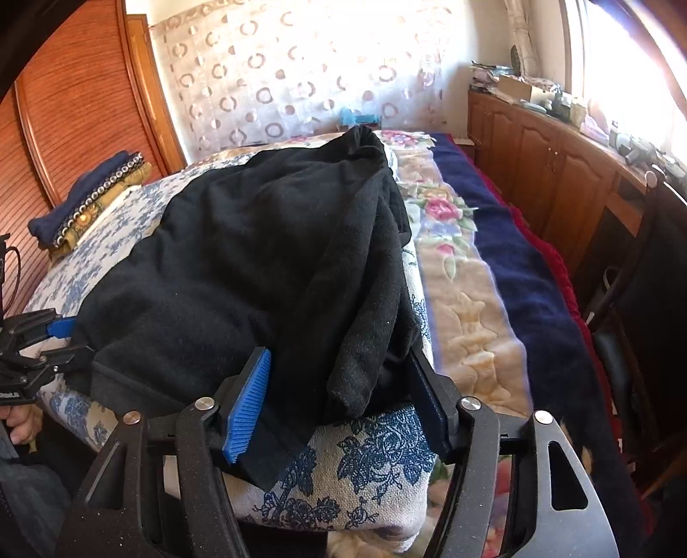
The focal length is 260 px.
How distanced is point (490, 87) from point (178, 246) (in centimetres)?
197.3

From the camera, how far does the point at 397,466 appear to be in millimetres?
90

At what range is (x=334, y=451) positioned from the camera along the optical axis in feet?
0.325

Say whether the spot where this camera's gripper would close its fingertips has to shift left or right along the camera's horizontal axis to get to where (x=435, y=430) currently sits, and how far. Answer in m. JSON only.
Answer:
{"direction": "right", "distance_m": 0.030}

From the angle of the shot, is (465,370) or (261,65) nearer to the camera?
(465,370)

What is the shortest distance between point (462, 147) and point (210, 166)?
6.279ft

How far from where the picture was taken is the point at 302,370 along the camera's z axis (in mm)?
105

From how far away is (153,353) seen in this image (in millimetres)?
110

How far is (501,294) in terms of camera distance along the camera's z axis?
44.4 cm

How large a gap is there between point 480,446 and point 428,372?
3.9 centimetres

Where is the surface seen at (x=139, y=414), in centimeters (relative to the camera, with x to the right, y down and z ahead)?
(-6.5, 4.3, 6.1)

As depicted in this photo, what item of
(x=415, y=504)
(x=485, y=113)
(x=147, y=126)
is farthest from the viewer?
(x=485, y=113)

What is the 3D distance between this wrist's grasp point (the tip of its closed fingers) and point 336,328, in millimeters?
29

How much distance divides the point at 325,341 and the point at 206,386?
63 mm

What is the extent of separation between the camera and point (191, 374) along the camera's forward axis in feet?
0.361

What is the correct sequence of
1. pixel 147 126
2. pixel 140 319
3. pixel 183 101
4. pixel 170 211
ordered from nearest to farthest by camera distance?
pixel 140 319 < pixel 170 211 < pixel 147 126 < pixel 183 101

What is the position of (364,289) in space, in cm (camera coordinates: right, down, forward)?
(1.2, 0.2, 11.5)

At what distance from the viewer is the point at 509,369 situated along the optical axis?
0.340 m

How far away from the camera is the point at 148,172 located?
47.5cm

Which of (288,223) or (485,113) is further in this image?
(485,113)

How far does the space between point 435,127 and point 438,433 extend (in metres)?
2.210

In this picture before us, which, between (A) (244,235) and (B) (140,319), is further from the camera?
(A) (244,235)

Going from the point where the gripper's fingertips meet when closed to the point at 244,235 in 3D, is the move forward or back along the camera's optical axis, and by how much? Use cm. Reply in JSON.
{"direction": "forward", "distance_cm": 4.9}

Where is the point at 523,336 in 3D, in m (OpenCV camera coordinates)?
(0.324, 0.091, 0.371)

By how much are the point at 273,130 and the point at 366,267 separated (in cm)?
216.8

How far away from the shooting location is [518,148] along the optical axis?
3.508 ft

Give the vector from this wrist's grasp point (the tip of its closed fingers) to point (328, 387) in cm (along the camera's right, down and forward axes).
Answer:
(-0.4, 0.1, -3.7)
